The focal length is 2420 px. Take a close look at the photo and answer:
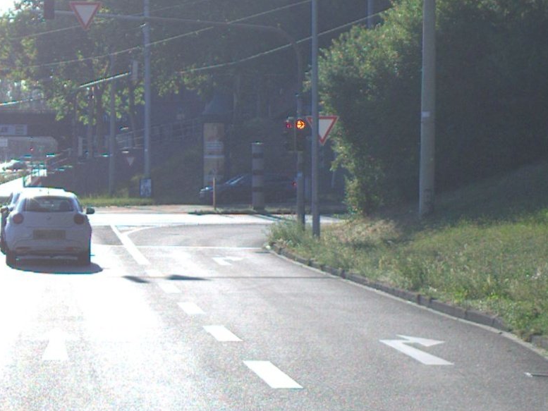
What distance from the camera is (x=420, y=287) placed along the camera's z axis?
37.0 meters

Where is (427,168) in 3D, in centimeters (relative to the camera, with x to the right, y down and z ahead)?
(390, -92, 6188)

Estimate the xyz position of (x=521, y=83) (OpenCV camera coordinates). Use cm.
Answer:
(622, -305, 6147)

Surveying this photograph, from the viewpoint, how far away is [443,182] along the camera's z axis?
187ft

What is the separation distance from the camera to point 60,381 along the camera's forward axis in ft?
62.3

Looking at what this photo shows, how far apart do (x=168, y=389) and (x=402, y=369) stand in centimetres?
307

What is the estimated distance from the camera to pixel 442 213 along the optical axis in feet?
187

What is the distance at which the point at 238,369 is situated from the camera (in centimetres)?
2039

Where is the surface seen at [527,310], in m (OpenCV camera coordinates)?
(3.04, 1.25, 29.19)

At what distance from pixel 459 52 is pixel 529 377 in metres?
43.3

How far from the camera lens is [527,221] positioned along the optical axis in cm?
4870

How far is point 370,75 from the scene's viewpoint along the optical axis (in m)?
64.9

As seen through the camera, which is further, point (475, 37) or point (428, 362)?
point (475, 37)

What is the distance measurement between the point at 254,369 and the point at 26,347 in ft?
10.6

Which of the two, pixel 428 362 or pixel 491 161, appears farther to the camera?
pixel 491 161

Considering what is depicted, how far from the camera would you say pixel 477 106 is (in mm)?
61884

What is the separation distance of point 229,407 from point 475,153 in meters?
44.8

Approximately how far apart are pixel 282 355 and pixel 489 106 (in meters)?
40.2

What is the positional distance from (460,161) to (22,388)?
1745 inches

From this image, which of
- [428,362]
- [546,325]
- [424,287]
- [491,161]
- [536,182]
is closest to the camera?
[428,362]

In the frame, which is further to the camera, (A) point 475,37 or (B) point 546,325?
(A) point 475,37

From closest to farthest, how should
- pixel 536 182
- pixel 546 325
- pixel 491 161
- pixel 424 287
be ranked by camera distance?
pixel 546 325 → pixel 424 287 → pixel 536 182 → pixel 491 161

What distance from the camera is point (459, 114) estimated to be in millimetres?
62332
